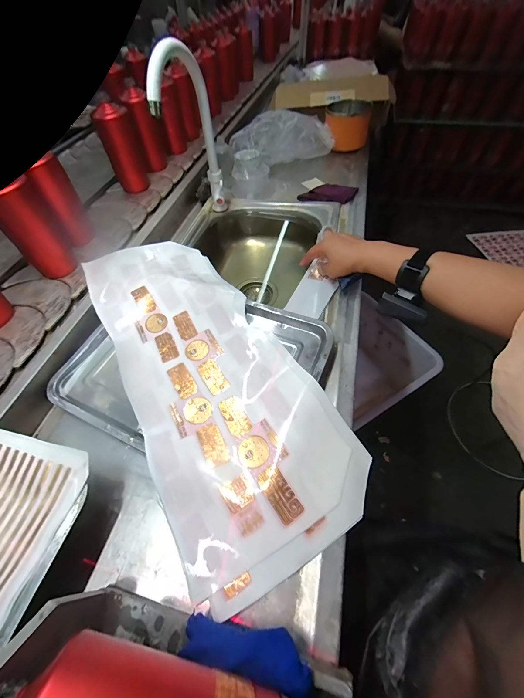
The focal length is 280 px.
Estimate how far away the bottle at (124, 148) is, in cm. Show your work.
Edge pixels: (104, 102), (138, 193)
True span ≈ 25.5 cm
Span in the image = sqrt((138 - 104)^2 + (193 - 102)^2) = 97 px
Depth = focal length * true span / span in the image = 280 * 25.5 / 97 = 73.6 cm
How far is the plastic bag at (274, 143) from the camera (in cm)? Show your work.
Edge pixels: (230, 147), (327, 127)
True span ≈ 28.7 cm
Span in the image = sqrt((327 - 230)^2 + (147 - 127)^2) = 99 px
Depth = focal length * true span / span in the image = 280 * 28.7 / 99 = 81.2 cm
